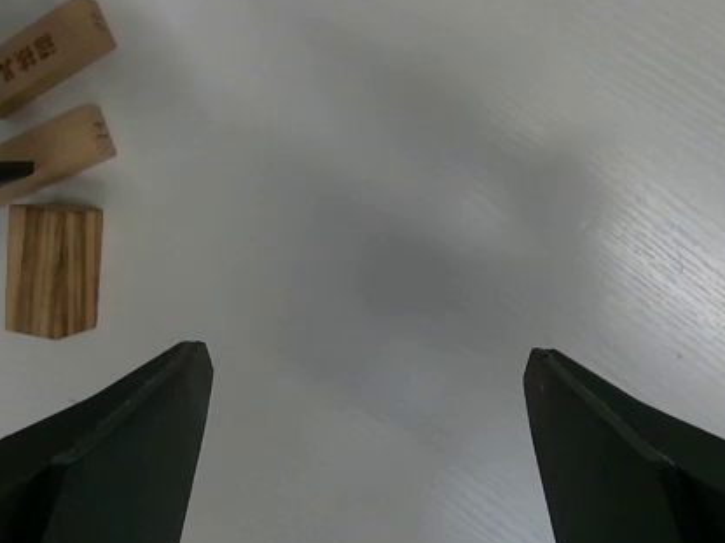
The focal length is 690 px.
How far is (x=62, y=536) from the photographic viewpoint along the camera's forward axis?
0.083 metres

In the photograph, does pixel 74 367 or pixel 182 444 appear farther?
pixel 74 367

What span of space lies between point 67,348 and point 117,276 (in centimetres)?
4.9

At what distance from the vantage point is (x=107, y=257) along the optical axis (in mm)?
336

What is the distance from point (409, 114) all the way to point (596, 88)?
7.6 centimetres

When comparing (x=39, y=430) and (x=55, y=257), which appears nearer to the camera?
(x=39, y=430)

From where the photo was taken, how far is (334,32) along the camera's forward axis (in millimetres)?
294

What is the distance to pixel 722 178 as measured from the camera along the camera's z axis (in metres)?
0.263

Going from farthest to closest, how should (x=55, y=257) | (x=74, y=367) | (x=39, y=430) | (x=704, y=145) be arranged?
(x=74, y=367), (x=55, y=257), (x=704, y=145), (x=39, y=430)

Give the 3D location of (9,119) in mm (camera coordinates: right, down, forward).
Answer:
(-175, -76, 342)

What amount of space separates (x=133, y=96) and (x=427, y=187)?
14.5cm

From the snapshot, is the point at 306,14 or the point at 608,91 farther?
the point at 306,14

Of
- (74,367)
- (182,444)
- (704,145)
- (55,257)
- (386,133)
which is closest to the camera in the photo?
(182,444)

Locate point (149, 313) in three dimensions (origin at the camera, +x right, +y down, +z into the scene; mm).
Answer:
(-103, 20, 333)

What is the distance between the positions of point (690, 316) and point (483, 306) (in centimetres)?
8.3

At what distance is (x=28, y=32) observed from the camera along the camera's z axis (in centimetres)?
31.7

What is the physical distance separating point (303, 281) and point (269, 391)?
0.055 meters

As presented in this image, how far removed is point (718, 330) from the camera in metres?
0.270

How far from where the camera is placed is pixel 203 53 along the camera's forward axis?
0.311 metres

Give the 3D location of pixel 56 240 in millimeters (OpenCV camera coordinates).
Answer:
(-139, -14, 314)

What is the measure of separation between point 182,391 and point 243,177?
0.193m

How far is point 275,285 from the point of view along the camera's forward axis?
315mm

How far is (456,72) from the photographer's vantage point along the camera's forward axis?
0.283 meters
